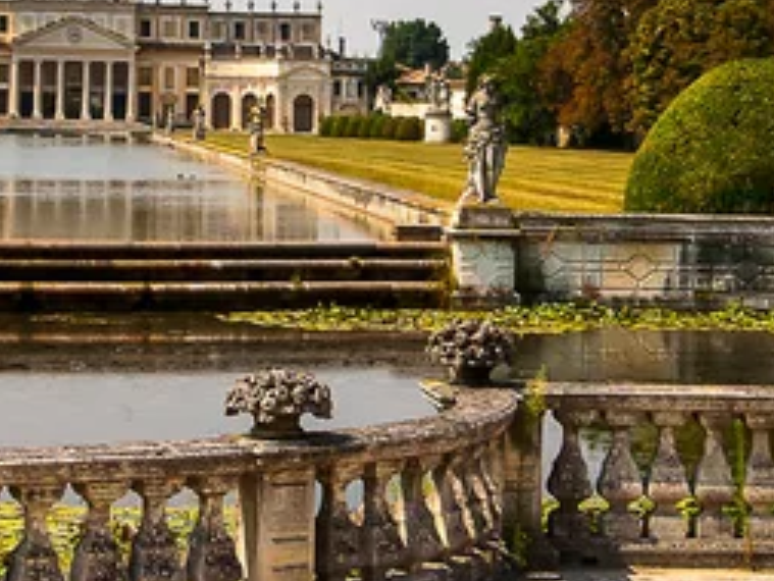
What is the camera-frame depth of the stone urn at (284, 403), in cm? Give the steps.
Opposite edges: (223, 405), (333, 401)
Physical size across the view ≈ 40.3 cm
Apparent size = √((333 - 223)² + (405 - 401)²) = 110 px
Focal length ≈ 1770 px
Depth = focal length × physical size / apparent size = 1770 × 40.3 / 110 = 648.5 cm
